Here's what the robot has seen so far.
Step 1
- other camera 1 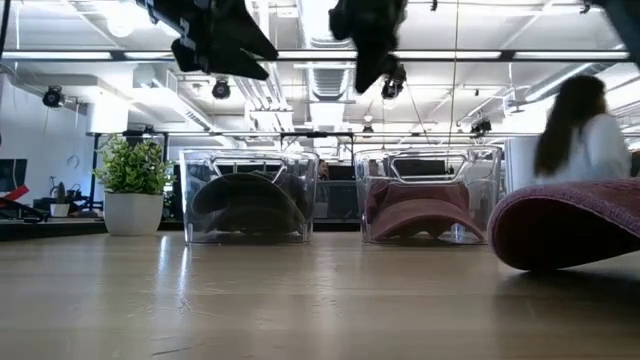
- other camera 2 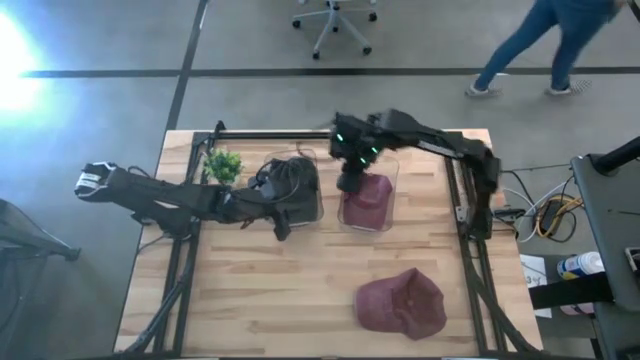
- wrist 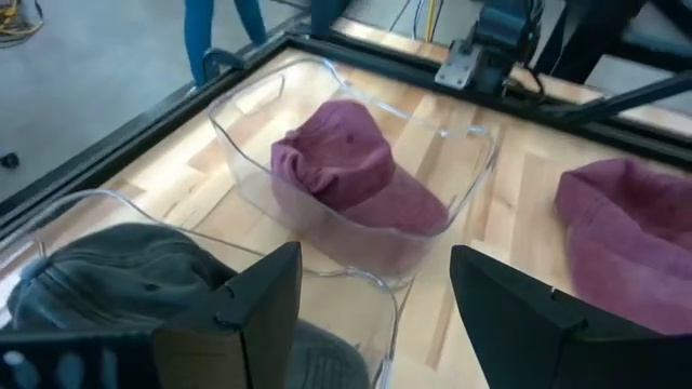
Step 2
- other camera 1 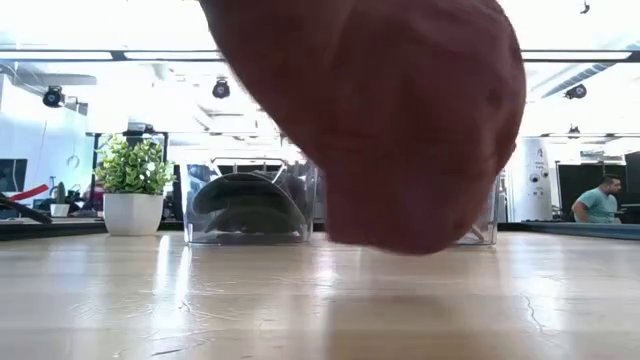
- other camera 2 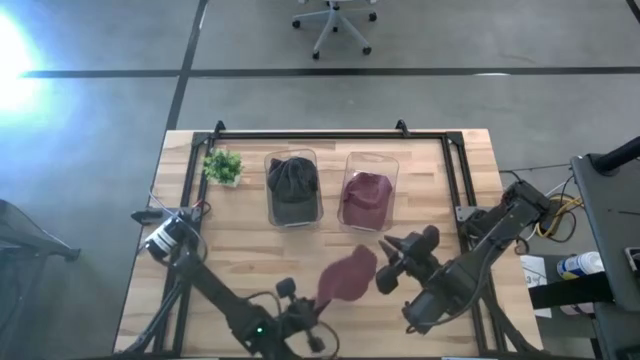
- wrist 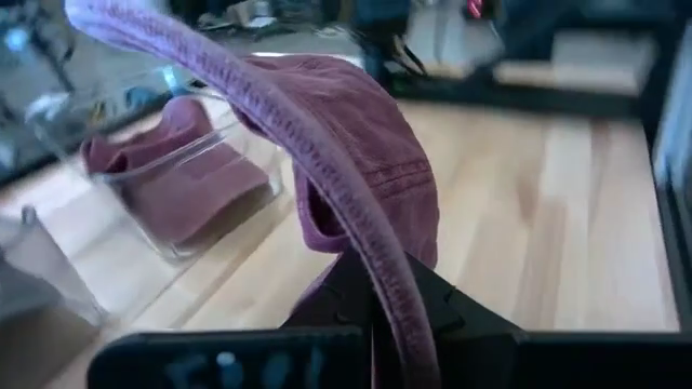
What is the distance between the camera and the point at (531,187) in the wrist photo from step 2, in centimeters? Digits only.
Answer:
35.3
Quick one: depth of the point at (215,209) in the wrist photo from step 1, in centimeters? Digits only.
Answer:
38.8
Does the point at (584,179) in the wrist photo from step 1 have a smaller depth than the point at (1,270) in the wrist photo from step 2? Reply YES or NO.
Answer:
NO
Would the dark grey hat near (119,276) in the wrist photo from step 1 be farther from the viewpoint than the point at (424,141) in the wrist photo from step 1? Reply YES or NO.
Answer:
NO
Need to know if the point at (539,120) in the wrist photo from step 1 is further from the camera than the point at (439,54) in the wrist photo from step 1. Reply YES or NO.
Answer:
NO
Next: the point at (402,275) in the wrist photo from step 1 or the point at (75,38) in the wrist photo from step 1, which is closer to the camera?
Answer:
point at (402,275) in the wrist photo from step 1
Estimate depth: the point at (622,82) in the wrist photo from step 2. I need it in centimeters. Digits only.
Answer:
47.7
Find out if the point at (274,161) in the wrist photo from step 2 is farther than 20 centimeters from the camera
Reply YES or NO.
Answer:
YES
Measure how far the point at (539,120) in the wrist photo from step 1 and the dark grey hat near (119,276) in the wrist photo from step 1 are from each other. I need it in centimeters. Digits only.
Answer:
58.4
